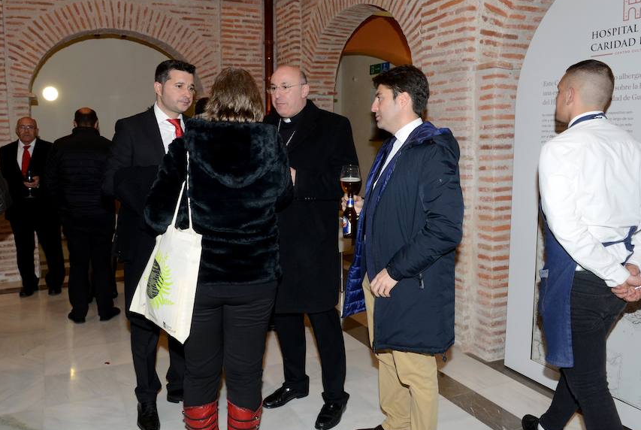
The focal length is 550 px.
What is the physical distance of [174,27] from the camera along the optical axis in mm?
7185

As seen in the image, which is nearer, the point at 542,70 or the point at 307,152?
the point at 307,152

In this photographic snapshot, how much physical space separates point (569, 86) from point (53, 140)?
982 centimetres

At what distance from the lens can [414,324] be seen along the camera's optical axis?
239 centimetres

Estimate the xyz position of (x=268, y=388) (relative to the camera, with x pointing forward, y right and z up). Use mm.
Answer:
(3703, -347, -1159)

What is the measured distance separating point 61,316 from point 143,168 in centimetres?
322

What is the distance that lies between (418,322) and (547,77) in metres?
2.05

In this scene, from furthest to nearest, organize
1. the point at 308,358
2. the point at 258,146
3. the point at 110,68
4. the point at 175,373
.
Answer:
the point at 110,68 → the point at 308,358 → the point at 175,373 → the point at 258,146

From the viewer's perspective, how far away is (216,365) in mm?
2397

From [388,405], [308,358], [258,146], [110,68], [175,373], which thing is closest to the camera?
[258,146]

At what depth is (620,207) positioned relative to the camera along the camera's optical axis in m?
2.34

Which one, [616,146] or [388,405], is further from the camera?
[388,405]

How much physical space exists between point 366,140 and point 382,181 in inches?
354

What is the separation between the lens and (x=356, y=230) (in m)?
2.82

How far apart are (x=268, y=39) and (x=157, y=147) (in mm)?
4821

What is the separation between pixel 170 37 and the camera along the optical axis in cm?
721

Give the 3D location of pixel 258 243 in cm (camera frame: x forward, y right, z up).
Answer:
(227, -26, -12)

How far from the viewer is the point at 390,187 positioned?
242 centimetres

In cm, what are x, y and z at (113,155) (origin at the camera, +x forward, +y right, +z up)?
(290, -108, 31)

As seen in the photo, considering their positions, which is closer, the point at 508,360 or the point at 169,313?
the point at 169,313

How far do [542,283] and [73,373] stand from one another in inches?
127

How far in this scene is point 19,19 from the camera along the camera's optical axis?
652 centimetres

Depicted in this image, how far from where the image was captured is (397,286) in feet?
7.91
